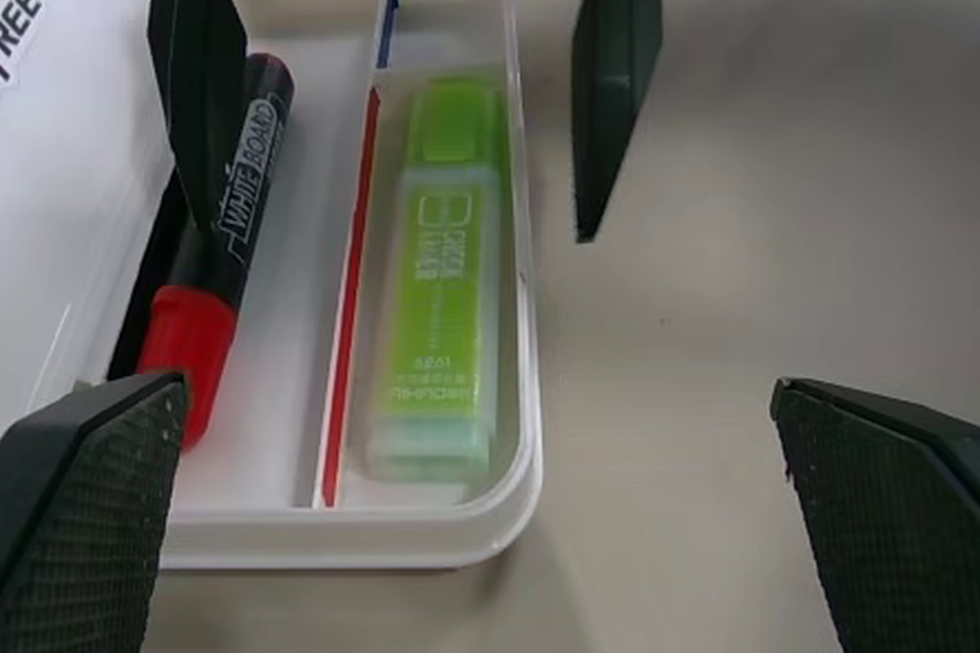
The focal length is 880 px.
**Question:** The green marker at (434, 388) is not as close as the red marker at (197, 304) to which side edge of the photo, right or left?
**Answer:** left

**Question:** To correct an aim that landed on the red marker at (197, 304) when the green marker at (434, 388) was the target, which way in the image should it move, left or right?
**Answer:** right

